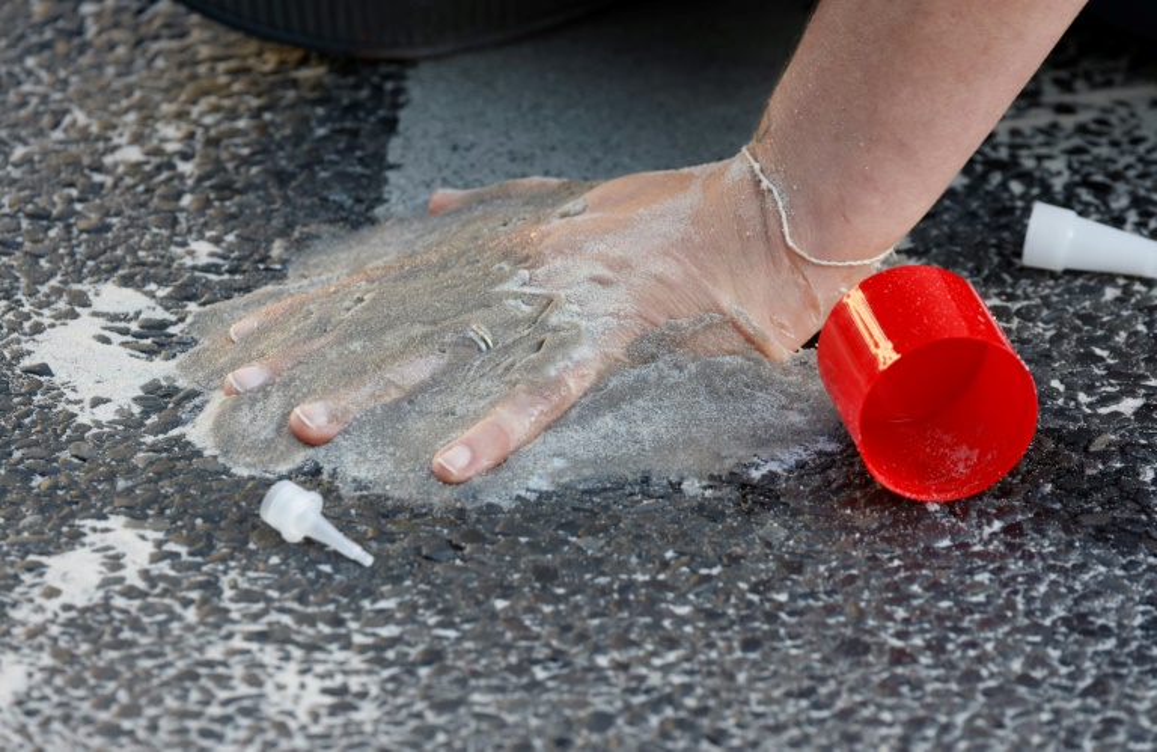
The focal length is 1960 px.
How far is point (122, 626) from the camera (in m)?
0.546
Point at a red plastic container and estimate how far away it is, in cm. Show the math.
Position in the image: (927, 385)
Edges: (866, 279), (987, 487)
Apparent size = √((987 − 866)² + (487 − 279)²) = 241 px
Real size ≈ 7.3 cm
Distance from the camera = focal length × real size ÷ apparent size = 1960 × 7.3 ÷ 241 = 59.4 cm
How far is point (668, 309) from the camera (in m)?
0.630
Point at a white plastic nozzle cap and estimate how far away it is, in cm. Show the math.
Position in the image: (306, 520)
Edges: (265, 493), (371, 564)
Apparent size = √((371 − 265)² + (564 − 493)²) = 128 px
Real size ≈ 3.7 cm
Distance from the camera = focal length × real size ÷ apparent size = 1960 × 3.7 ÷ 128 = 56.7 cm
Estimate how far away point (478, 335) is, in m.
0.623
